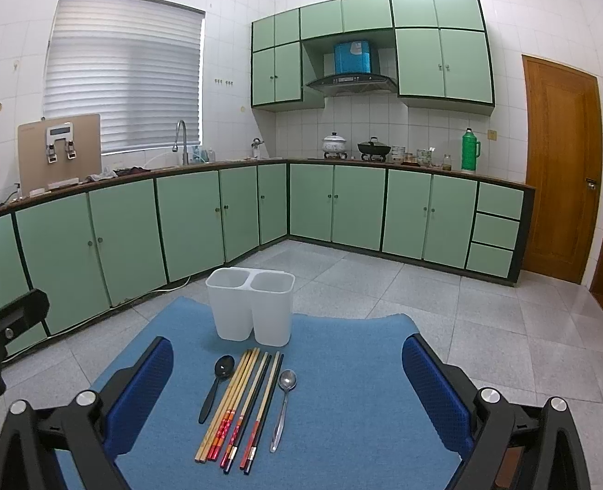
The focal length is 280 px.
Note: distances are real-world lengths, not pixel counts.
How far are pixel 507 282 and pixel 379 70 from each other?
2.25 meters

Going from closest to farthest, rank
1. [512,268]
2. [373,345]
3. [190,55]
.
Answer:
[373,345] < [512,268] < [190,55]

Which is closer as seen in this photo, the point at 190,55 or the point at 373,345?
the point at 373,345

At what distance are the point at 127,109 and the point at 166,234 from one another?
1.08 m

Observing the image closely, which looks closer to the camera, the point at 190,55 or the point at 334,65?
the point at 190,55

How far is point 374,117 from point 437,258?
149.9 centimetres

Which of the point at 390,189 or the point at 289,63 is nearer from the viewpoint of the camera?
the point at 390,189

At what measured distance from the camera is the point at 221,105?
2442 mm

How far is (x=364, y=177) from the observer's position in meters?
2.25

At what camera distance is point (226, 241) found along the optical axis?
2070 mm

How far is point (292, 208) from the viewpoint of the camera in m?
2.73

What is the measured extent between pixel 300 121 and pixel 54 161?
2540 millimetres

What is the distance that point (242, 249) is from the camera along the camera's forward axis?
2.24 metres

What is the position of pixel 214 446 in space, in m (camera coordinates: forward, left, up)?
(0.280, 0.109, -0.256)

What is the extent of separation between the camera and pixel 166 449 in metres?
0.26

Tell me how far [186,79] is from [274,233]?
5.457ft

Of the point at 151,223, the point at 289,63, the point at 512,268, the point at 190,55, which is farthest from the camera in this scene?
the point at 289,63

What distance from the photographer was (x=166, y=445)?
0.886 feet

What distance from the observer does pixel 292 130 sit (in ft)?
10.12

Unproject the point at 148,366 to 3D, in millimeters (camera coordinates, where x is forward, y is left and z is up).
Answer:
(86, 56, -45)

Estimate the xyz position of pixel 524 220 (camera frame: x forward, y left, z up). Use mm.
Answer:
(1596, -1652, 199)

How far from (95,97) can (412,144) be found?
106.94 inches

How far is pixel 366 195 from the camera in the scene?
7.479 feet
